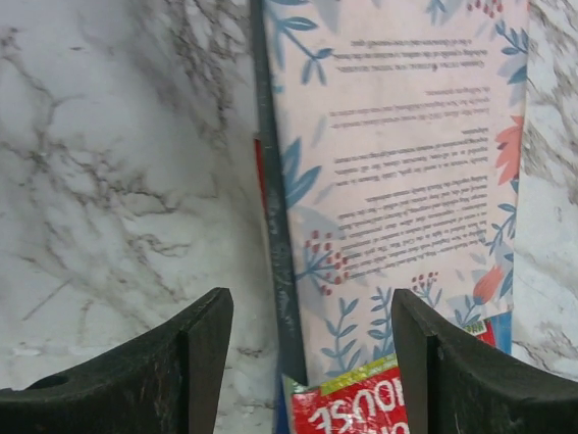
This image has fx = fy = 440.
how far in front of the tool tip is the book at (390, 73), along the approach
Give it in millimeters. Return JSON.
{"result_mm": 88}
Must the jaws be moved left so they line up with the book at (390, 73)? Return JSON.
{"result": false}
